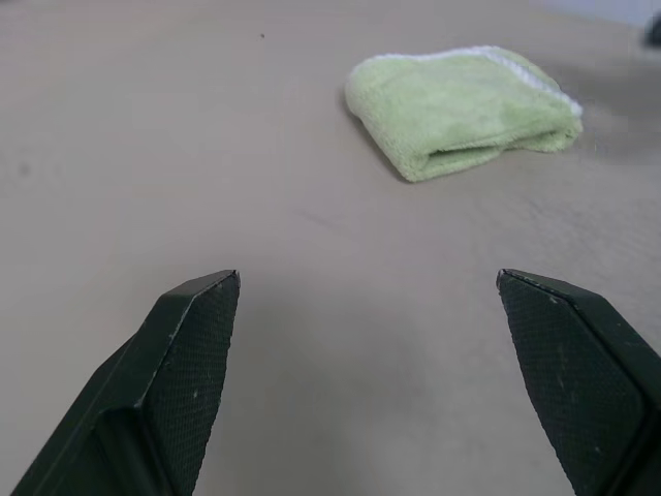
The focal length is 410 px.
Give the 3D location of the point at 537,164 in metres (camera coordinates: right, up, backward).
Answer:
(0.153, 0.063, -0.299)

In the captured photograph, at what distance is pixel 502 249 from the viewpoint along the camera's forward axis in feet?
0.78

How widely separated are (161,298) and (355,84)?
0.863 ft

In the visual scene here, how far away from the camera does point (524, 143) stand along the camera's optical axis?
0.997ft

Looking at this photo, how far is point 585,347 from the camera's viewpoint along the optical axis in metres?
0.07

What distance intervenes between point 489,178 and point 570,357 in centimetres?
23.0

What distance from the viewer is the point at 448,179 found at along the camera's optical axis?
10.92 inches

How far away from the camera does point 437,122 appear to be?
266mm

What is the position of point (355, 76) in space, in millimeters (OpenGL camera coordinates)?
(19, 129, -303)

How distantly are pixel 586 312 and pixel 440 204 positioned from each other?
193 millimetres

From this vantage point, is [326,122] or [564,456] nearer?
[564,456]

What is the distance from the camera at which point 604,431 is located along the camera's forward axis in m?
0.06

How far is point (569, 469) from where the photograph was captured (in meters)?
0.07

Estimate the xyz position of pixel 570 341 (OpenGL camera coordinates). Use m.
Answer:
(0.043, -0.016, -0.073)

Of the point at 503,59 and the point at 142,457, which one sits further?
the point at 503,59

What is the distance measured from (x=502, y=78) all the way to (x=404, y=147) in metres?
0.11

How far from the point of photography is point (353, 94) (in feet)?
0.98

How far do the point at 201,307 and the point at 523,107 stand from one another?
0.902ft

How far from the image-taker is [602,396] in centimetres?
6.5

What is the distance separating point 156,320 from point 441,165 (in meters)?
0.24

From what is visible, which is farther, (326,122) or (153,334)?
(326,122)
